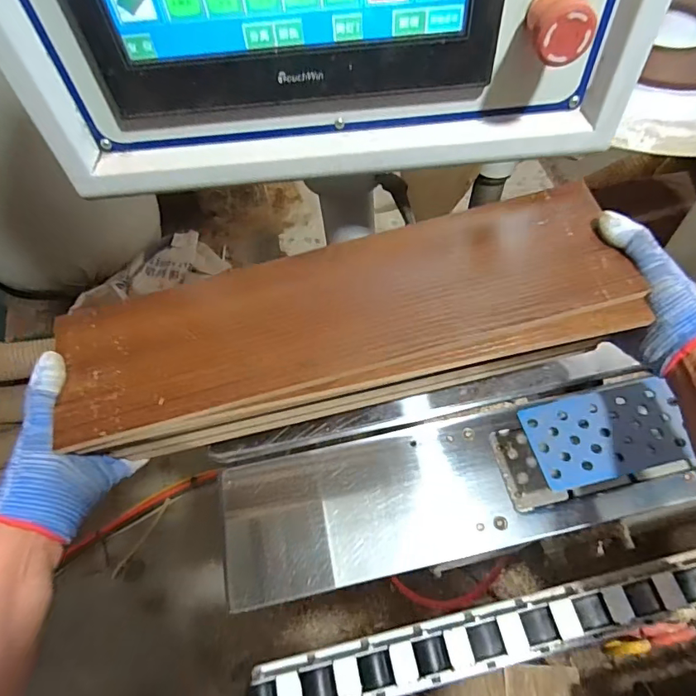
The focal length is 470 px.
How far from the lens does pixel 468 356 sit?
0.37m

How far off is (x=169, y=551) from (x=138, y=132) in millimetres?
1323

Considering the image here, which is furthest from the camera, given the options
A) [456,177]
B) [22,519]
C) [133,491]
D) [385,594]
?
[133,491]

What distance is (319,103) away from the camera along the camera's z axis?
35.0 centimetres

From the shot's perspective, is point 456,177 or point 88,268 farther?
point 88,268

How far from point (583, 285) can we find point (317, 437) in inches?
11.45

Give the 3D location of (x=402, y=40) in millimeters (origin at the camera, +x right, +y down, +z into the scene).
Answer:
(37, -206, 317)

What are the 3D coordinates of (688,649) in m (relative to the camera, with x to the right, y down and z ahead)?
(0.843, 0.746, 1.160)

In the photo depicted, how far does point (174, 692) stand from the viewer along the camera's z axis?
3.829 ft

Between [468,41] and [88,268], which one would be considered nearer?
[468,41]

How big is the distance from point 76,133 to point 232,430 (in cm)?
28.0

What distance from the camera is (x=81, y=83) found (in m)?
0.34

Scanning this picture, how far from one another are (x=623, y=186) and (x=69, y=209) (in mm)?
1584

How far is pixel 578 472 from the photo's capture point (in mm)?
423

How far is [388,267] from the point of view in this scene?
15.41 inches

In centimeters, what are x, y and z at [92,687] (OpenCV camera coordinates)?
(-62.6, 83.1, 116.9)

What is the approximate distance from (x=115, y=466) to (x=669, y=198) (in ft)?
4.22

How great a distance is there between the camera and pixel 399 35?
31.4 cm

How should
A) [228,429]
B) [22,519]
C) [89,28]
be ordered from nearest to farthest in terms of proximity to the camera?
[89,28] → [22,519] → [228,429]

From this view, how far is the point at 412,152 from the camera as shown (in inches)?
14.91

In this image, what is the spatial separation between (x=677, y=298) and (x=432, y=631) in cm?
34.8

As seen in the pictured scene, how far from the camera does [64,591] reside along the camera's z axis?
4.190 ft

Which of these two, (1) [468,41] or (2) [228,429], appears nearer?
(1) [468,41]
